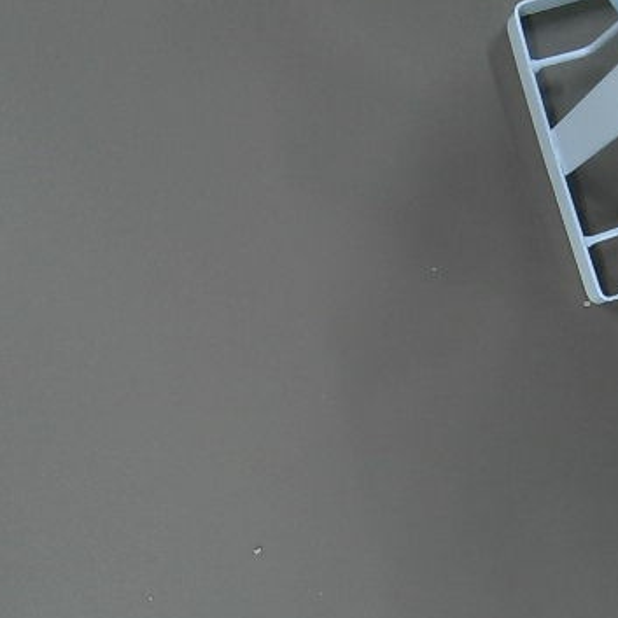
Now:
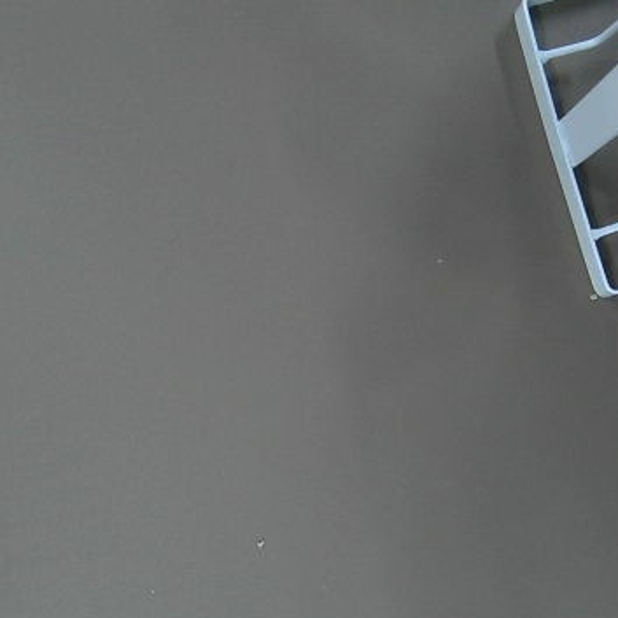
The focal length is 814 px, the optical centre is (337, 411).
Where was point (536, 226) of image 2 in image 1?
[530, 234]
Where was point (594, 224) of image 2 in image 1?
[587, 232]
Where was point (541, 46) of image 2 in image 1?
[533, 55]
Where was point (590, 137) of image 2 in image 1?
[582, 145]
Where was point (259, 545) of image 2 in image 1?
[257, 552]
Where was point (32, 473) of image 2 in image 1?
[30, 481]
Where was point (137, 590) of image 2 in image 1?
[135, 598]
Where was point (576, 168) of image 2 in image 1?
[569, 176]
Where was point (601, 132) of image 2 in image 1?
[592, 141]
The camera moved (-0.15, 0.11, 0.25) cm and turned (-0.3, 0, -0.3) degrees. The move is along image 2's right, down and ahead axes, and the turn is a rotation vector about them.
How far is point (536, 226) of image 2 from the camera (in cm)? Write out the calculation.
Match in image 1: (530, 234)
Lens distortion: small
Corrected for the turn = (530, 234) rotated by (0.3, 0, 0.3) degrees = (531, 231)
Shift in x = 531 - 536 = -5 px, too small to triangulate
Estimated depth ~ 35.6 cm
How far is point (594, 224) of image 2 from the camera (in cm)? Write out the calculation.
Match in image 1: (587, 232)
Lens distortion: small
Corrected for the turn = (587, 232) rotated by (0.3, 0, 0.3) degrees = (588, 229)
Shift in x = 588 - 594 = -6 px, too small to triangulate
Estimated depth ~ 35.7 cm
